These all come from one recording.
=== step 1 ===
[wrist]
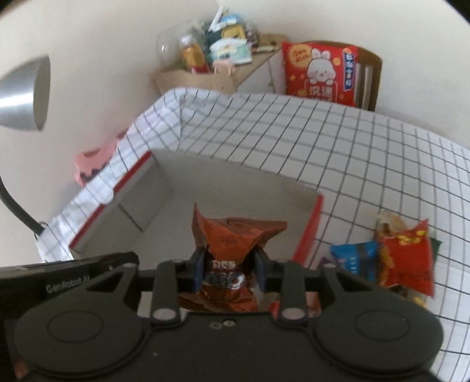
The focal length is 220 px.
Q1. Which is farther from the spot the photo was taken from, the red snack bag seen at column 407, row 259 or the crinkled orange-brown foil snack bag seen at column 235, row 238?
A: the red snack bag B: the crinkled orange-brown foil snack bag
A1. A

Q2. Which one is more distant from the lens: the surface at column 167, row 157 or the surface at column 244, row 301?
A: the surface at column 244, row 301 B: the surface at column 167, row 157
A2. B

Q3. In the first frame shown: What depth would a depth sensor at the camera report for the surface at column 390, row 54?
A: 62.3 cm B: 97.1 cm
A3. A

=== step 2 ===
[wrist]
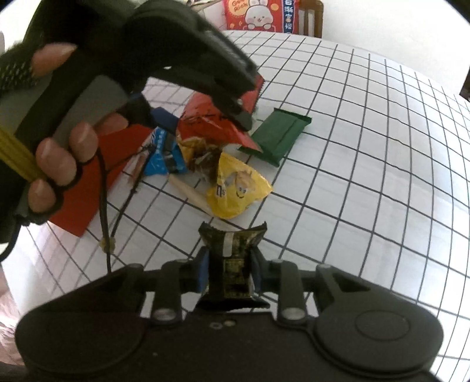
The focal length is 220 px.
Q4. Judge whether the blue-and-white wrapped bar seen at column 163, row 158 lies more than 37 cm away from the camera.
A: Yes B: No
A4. B

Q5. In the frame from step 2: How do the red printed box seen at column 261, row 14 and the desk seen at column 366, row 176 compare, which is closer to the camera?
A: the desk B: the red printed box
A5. A

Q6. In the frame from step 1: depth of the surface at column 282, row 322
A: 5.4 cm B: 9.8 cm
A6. A

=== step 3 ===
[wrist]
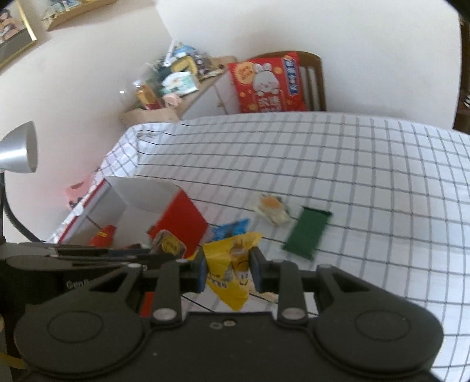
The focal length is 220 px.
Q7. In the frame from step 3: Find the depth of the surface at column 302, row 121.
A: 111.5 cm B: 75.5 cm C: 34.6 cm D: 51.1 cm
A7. D

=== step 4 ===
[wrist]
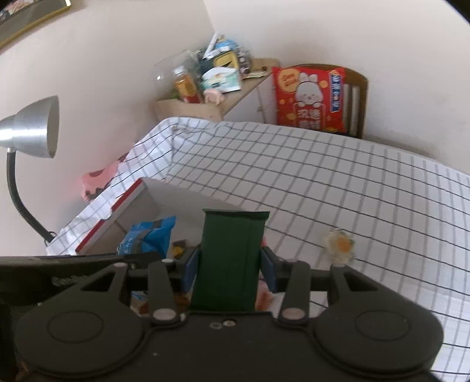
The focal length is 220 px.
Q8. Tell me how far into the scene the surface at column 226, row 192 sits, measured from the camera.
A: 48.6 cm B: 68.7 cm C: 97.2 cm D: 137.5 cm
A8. A

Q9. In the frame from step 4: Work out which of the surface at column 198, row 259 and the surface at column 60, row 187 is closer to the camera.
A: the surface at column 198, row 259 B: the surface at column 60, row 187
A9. A

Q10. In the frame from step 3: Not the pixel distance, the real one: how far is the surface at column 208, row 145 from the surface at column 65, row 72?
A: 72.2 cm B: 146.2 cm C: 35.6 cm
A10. A

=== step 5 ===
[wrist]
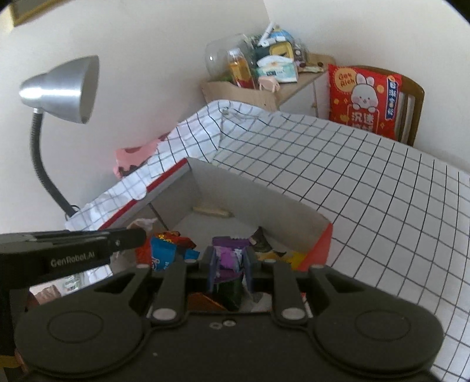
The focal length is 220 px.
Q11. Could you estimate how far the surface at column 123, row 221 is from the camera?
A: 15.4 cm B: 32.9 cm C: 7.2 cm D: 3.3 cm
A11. B

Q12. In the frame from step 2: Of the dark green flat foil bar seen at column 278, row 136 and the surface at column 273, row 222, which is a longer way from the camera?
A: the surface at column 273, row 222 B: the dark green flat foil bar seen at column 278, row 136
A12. B

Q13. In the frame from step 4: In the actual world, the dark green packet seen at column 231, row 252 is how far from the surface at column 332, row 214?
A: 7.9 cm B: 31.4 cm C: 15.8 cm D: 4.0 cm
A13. B

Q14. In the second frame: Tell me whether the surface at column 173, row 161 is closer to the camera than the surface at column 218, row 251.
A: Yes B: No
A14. B

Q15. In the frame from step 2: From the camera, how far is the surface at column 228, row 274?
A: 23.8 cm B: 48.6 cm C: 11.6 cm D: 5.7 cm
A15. C

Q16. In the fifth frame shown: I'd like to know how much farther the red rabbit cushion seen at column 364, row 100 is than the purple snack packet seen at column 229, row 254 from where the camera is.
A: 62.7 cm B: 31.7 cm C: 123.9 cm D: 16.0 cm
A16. A

